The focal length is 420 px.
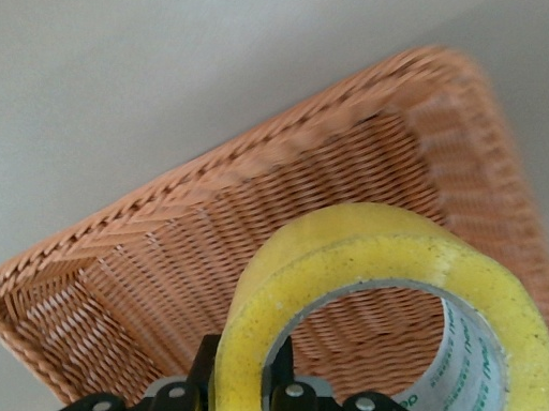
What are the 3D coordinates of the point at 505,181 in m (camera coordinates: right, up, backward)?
(0.122, 0.013, -0.219)

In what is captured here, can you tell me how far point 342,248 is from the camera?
11.8 centimetres

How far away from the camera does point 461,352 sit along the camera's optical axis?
0.549 feet

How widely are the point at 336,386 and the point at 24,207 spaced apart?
0.276 meters

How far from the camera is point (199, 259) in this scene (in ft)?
1.038

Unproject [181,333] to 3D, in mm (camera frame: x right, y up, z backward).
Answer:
(-77, -106, -345)

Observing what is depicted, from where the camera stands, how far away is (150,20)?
25.6 centimetres

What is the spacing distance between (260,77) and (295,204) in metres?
0.090

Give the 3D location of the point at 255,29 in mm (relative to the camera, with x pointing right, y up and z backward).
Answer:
(-12, 109, -256)

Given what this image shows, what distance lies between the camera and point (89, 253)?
30.2cm

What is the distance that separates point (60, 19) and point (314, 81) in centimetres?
16.5

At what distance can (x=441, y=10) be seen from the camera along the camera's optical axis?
0.814 ft

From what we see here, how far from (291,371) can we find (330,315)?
7.98 inches

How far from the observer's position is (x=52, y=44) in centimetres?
26.3

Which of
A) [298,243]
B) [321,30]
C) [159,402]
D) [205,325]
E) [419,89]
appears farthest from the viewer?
[205,325]

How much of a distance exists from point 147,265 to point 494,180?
244 mm

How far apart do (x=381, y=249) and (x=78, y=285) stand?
28.4cm

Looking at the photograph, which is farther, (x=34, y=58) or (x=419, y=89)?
(x=34, y=58)

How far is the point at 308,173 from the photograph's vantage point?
285mm

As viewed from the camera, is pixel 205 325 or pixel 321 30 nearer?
pixel 321 30

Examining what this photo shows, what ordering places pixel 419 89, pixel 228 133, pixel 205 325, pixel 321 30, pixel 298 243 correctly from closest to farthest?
pixel 298 243
pixel 419 89
pixel 321 30
pixel 228 133
pixel 205 325

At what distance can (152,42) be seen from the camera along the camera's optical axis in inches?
10.26
